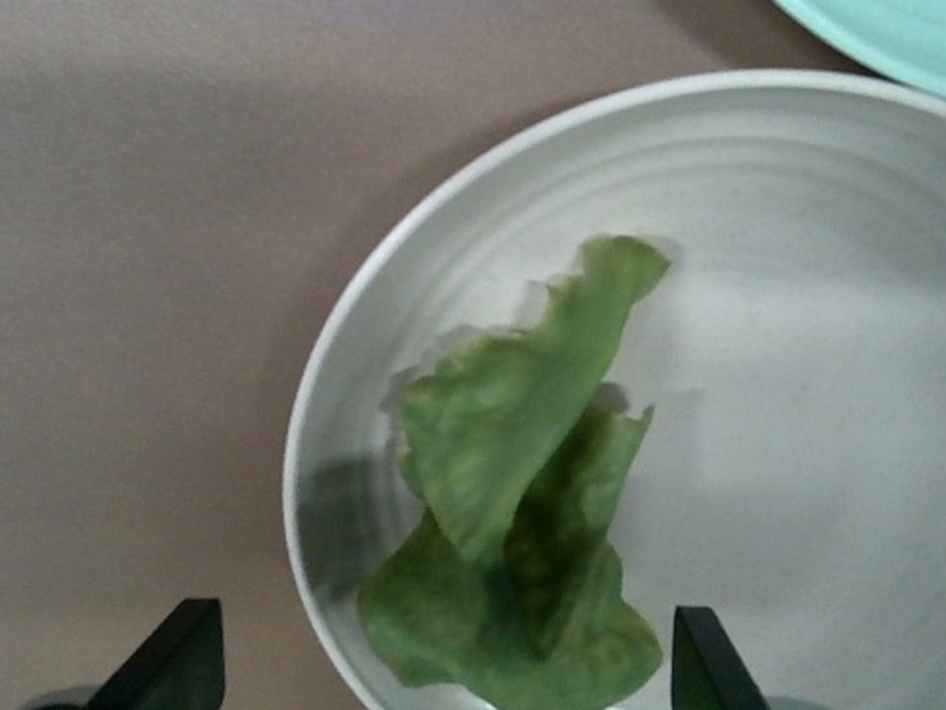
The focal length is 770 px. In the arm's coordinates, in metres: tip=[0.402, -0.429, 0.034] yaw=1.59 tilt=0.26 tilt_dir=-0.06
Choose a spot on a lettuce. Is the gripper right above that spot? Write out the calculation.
Lettuce: at (497, 600)
Going straight down, the gripper lands at: (450, 627)
Error right in the picture ≈ 0.010 m
Error up in the picture ≈ 0.009 m
Picture right, in the arm's axes = (cos(yaw), sin(yaw)) = (cos(1.59), sin(1.59)) = (-0.019, 1.000)
Picture up, in the arm's axes = (-sin(yaw), cos(yaw)) = (-1.000, -0.019)
Move = error right × picture right + error up × picture up = 0.010 × (-0.019, 1.000) + 0.009 × (-1.000, -0.019) = (-0.009, 0.010) m
New position = tip + move = (0.402, -0.429) + (-0.009, 0.010) = (0.393, -0.419) m
Distance to move = √((-0.009)² + 0.010²) = 0.013 m
Lined up (within 0.02 m)? 0.013 < 0.02, so yes
